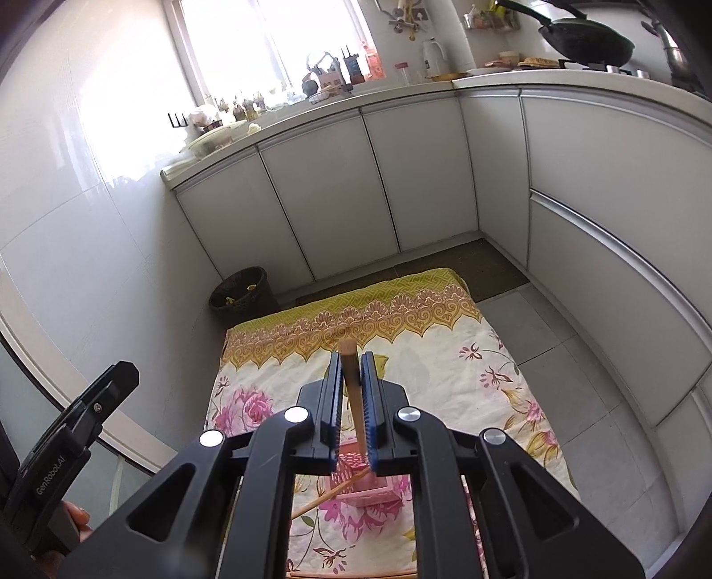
distant one of the point at x=390, y=469, the point at x=168, y=225: point at x=168, y=225
the point at x=410, y=76 depth (millimetres): 1115
range to the point at x=478, y=171 (millimetres): 965
